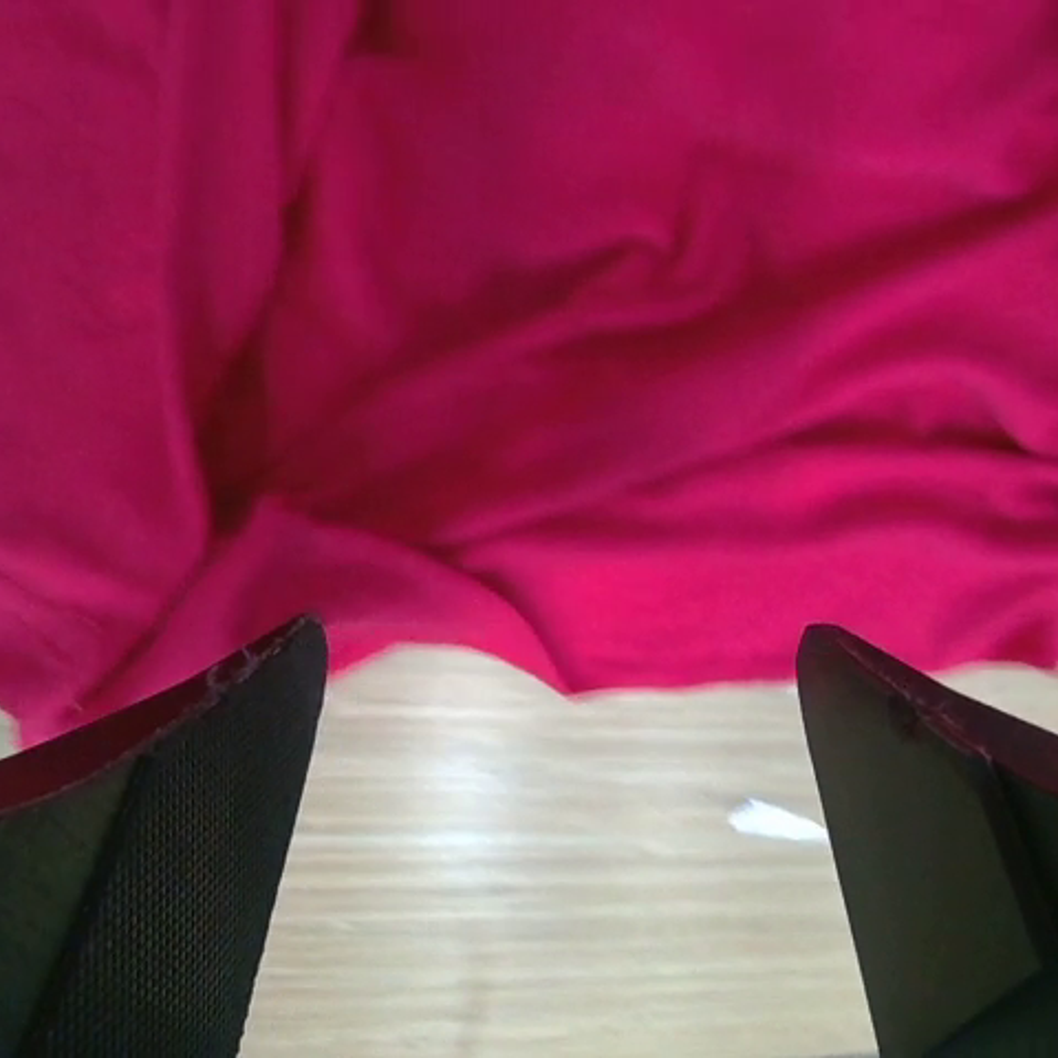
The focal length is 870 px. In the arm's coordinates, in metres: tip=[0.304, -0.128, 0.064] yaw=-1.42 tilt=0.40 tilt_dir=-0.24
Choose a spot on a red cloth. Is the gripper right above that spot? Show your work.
Red cloth: pixel (602, 342)
Where the gripper would land: (535, 511)
Error right in the image ≈ 0.014 m
Error up in the image ≈ 0.037 m
Image right, in the arm's axes = (cos(yaw), sin(yaw)) = (cos(-1.42), sin(-1.42)) = (0.150, -0.989)
Image up, in the arm's axes = (-sin(yaw), cos(yaw)) = (0.989, 0.150)
Move = error right · image right + error up · image up = 0.014 · (0.150, -0.989) + 0.037 · (0.989, 0.150) = (0.039, -0.008) m
Goal = tip + move = (0.304, -0.128) + (0.039, -0.008) = (0.343, -0.136) m
Distance to move = √(0.039² + (-0.008)²) = 0.040 m
Lined up (within 0.02 m)? 0.040 ≥ 0.02, so no
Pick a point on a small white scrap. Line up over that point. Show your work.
Small white scrap: pixel (754, 816)
Where the gripper would land: (535, 511)
Error right in the image ≈ 0.064 m
Error up in the image ≈ -0.112 m
Image right, in the arm's axes = (cos(yaw), sin(yaw)) = (cos(-1.42), sin(-1.42)) = (0.150, -0.989)
Image up, in the arm's axes = (-sin(yaw), cos(yaw)) = (0.989, 0.150)
Move = error right · image right + error up · image up = 0.064 · (0.150, -0.989) + (-0.112) · (0.989, 0.150) = (-0.101, -0.080) m
Goal = tip + move = (0.304, -0.128) + (-0.101, -0.080) = (0.203, -0.208) m
Distance to move = √((-0.101)² + (-0.080)²) = 0.129 m
Lined up already (within 0.02 m)? 0.129 ≥ 0.02, so no
